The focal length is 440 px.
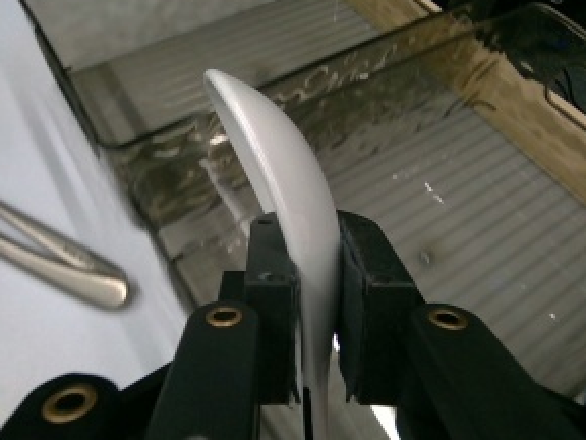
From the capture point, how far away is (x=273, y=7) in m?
0.36

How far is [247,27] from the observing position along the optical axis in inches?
13.64

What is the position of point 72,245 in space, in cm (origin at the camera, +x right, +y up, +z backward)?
(-12.2, -1.4, -23.6)

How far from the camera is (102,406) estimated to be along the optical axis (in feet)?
0.18

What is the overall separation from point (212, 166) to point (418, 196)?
12.9 centimetres

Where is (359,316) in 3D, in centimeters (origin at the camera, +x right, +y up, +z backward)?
(1.1, -1.7, -7.8)

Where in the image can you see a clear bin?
[487, 204]

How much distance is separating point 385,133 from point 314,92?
3.18 inches

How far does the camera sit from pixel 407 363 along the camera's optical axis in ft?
0.24

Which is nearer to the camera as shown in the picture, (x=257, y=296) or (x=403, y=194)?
(x=257, y=296)

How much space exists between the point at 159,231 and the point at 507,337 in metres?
0.19

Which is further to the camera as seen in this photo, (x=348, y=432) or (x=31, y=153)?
(x=31, y=153)

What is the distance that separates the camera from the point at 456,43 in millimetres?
272

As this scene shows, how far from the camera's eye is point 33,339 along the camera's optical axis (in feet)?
0.69

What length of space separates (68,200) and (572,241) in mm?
297

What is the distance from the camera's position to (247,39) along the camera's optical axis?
1.112 ft

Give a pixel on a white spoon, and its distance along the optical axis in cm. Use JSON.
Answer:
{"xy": [289, 188], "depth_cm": 9.2}

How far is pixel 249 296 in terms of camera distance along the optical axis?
7.5 cm
